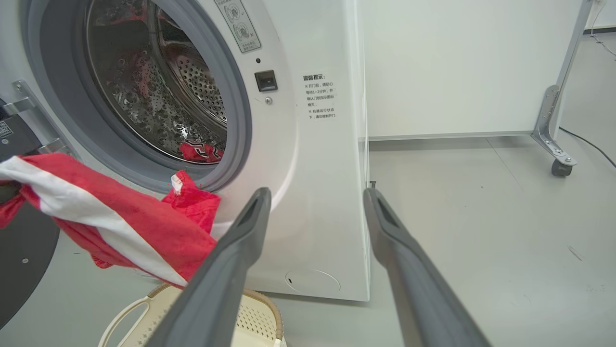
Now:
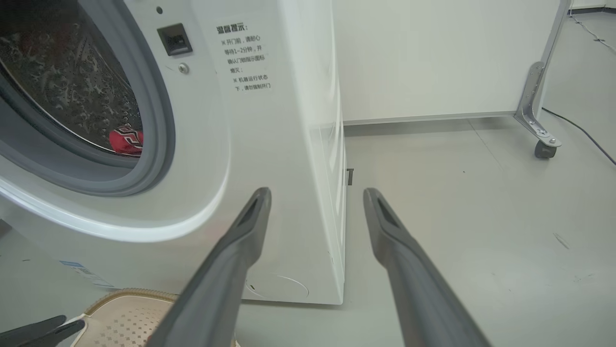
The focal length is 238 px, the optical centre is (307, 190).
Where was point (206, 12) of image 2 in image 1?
[297, 66]
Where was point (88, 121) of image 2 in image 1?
[158, 133]
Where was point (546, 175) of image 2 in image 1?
[563, 192]
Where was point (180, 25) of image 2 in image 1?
[271, 71]
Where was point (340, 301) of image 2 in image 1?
[367, 298]
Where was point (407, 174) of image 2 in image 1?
[428, 187]
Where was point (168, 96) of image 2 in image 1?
[251, 120]
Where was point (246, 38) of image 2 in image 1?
[323, 84]
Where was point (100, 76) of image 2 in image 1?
[163, 95]
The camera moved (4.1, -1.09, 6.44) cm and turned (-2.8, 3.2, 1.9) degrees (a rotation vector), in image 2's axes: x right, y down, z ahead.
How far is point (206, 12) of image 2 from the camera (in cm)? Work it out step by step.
Match in image 1: (297, 66)
Lens distortion: small
Corrected for the turn = (297, 66) rotated by (2.8, -3.2, -1.9) degrees = (279, 51)
Shift in x = 279 - 206 = 73 px
Pixels from centre = 279 - 307 = -28 px
Depth = (focal length · move right - pixels from centre · move ahead) / shift = (238 · 4.1 - (-28) · 6.44) / 73 = (975.8 - (-180.32)) / 73 = 1156.12 / 73 = 15.8 cm
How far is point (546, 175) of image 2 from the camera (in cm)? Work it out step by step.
Match in image 1: (563, 192)
Lens distortion: too large to triangulate
Estimated depth ≈ 61.8 cm
